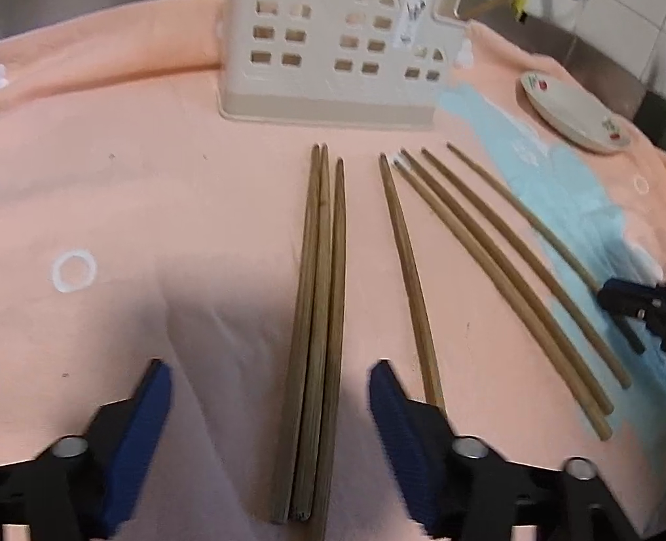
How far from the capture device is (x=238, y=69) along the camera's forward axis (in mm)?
260

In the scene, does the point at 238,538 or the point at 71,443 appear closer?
the point at 71,443

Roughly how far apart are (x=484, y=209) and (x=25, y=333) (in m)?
0.298

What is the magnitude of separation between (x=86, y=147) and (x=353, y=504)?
0.876 feet

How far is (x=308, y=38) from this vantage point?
0.822ft

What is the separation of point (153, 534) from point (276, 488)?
51mm

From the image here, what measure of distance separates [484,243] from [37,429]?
271 mm

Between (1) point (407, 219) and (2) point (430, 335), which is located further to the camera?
(1) point (407, 219)

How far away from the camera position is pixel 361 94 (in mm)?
298

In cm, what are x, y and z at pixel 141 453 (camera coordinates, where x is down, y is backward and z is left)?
(4.3, -7.8, 4.3)

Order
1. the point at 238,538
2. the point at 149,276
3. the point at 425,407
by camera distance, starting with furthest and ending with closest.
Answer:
the point at 149,276, the point at 238,538, the point at 425,407

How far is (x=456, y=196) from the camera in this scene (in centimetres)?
29.0

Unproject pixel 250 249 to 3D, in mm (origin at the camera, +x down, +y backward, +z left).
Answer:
(-11, -210, 43)

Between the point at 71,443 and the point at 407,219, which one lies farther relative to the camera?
the point at 407,219

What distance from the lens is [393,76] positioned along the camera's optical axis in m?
0.293

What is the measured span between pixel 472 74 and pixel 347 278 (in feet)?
1.405

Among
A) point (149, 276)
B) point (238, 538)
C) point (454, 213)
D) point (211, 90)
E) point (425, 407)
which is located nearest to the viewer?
point (425, 407)

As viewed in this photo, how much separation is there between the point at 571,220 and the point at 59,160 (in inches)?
16.14

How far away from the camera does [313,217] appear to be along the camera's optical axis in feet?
0.763

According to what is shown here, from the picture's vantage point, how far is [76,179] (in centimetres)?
21.1

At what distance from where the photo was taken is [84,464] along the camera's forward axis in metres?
0.061

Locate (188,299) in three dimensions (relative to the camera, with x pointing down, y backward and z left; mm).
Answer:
(14, -181, 68)

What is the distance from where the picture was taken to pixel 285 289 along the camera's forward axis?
0.199 metres
